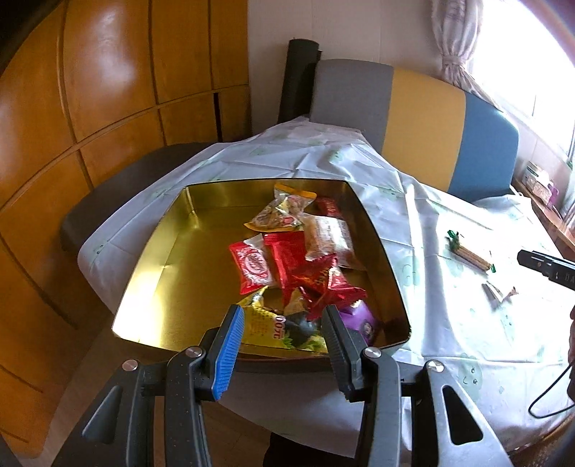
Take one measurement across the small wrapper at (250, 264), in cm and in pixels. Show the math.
Actual size ≈ 3.6 cm
Opposite edges: (238, 268), (267, 260)
Size in pixels = √((267 − 238)² + (268 − 260)²) = 30 px
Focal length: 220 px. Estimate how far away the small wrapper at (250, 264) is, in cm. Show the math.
Depth = focal length × actual size ÷ size in pixels = 220 × 3.6 ÷ 30 = 26.4 cm
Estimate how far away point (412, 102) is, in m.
0.696
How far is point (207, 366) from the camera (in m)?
0.068
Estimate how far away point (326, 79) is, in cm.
81.2
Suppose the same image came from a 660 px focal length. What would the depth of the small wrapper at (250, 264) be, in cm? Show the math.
Depth = focal length × actual size ÷ size in pixels = 660 × 3.6 ÷ 30 = 79.2 cm
